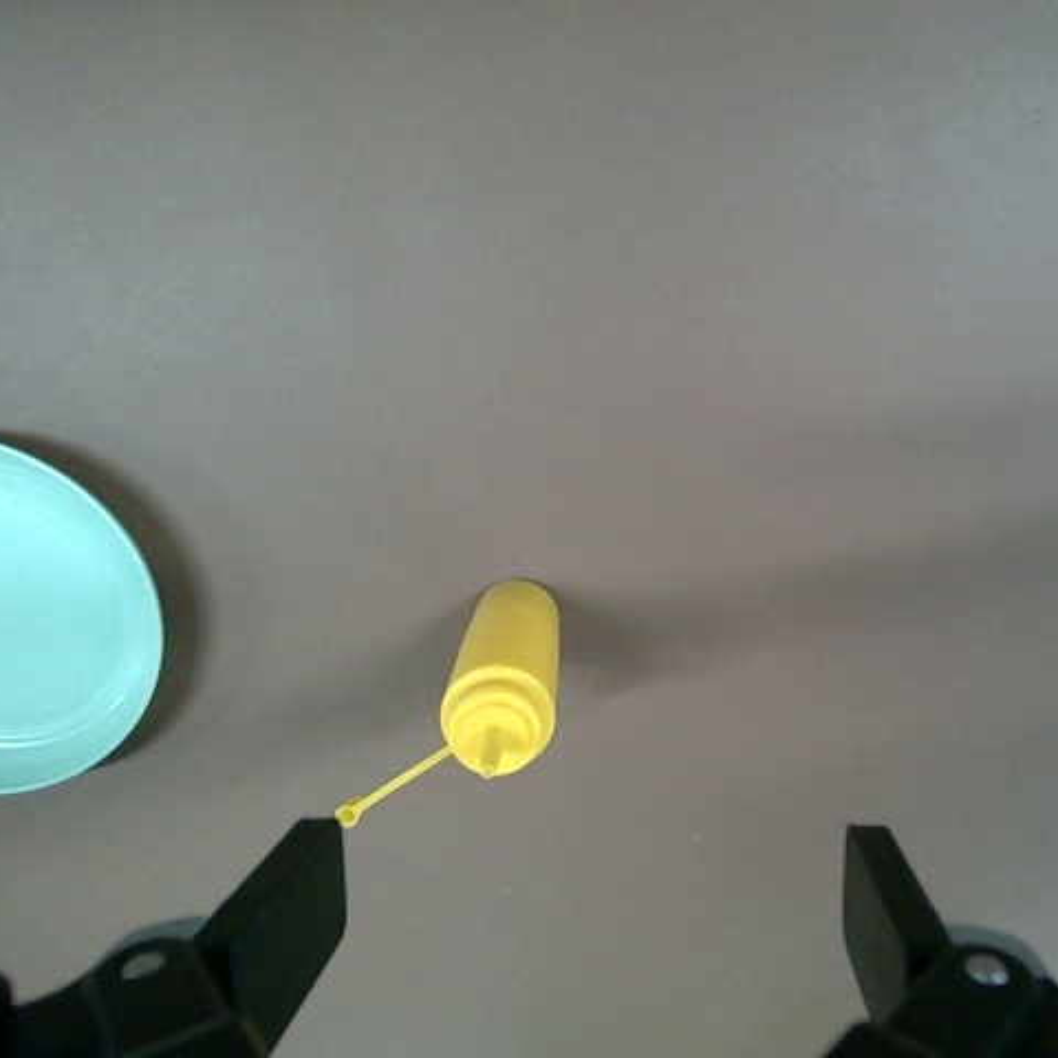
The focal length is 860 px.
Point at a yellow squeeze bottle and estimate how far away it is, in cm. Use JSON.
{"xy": [499, 704], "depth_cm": 34.5}
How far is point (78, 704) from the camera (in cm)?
47.4
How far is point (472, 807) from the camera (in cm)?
51.4
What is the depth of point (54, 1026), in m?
0.100
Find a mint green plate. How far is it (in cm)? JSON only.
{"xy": [51, 596], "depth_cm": 46.1}
